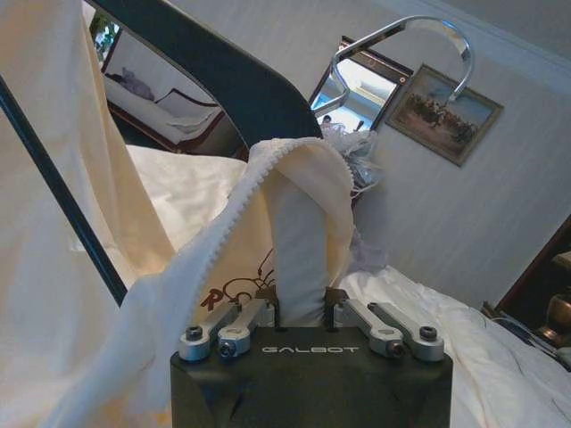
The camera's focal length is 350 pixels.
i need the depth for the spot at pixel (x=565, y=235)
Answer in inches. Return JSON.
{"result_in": 114.7}
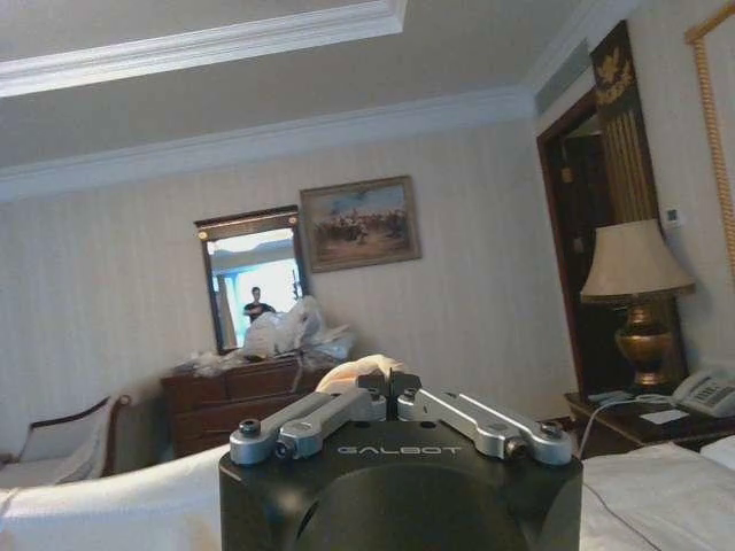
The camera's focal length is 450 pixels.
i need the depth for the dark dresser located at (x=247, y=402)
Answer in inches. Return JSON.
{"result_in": 108.7}
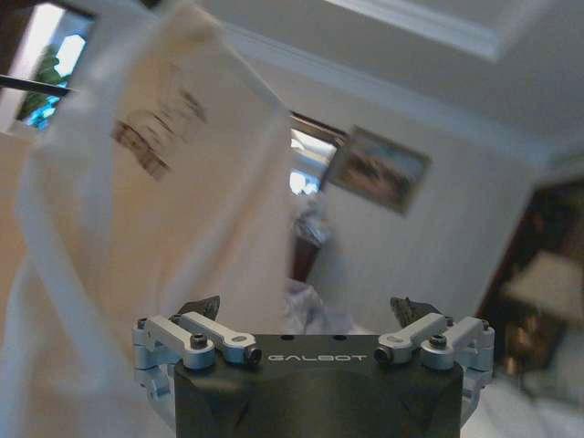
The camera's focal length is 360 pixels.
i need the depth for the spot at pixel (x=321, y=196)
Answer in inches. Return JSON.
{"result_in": 128.1}
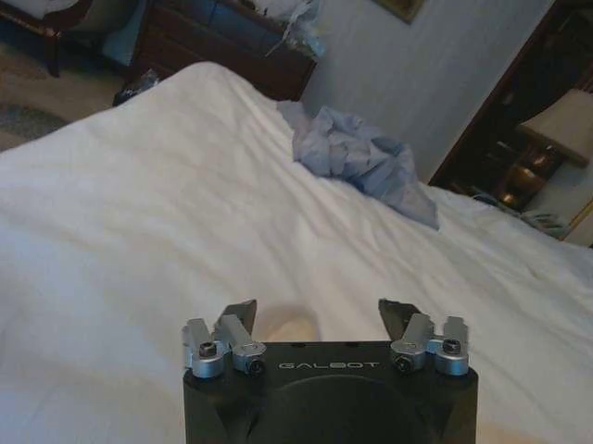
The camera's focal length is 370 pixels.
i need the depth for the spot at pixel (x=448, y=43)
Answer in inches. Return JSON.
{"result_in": 119.9}
